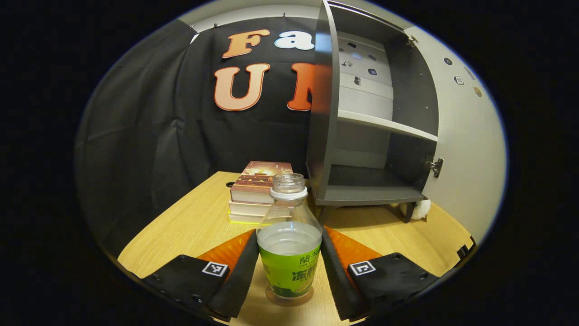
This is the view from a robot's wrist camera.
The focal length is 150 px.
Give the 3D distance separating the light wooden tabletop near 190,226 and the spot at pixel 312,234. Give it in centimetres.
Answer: 39.8 cm
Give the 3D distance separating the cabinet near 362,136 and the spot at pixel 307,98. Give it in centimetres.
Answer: 34.0 cm
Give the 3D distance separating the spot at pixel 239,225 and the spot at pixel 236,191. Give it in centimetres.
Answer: 12.1 cm
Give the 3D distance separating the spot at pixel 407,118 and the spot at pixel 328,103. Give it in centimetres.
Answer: 41.6 cm
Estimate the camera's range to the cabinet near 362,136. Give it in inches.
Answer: 20.7 in
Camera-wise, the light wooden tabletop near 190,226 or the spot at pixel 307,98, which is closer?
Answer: The light wooden tabletop near 190,226
